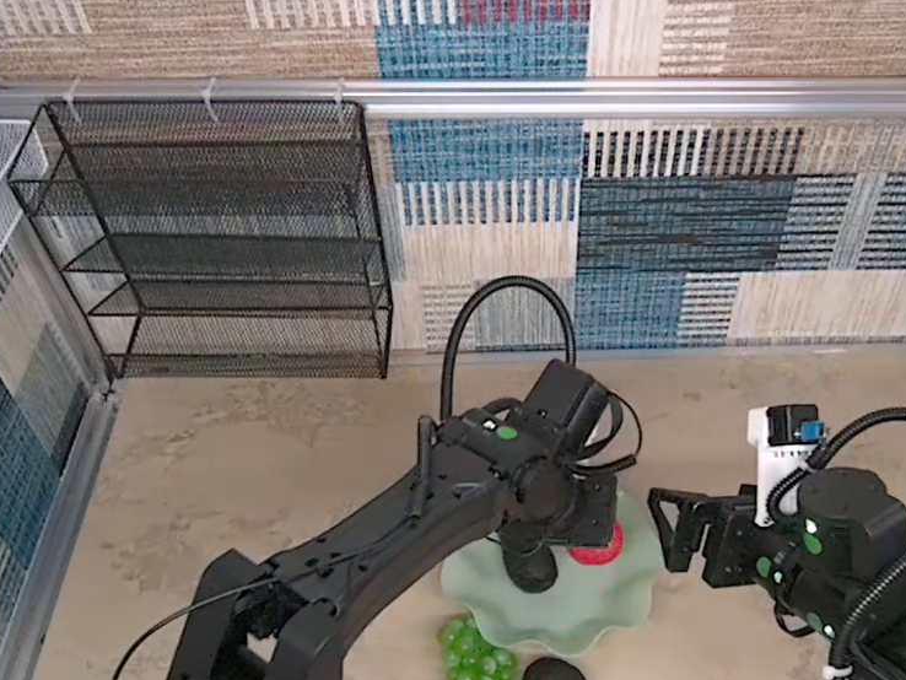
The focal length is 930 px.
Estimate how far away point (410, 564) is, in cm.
59.8
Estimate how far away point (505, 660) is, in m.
0.922
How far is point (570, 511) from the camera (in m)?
0.797
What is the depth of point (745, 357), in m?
1.241
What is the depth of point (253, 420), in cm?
117.7
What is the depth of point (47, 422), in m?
1.148
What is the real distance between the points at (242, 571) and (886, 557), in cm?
39.8
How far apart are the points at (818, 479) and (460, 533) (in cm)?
24.4
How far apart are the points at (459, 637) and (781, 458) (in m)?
0.373
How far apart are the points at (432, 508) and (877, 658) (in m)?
0.300
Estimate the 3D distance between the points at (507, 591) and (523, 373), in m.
0.328
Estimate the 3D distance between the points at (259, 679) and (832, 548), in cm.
36.3
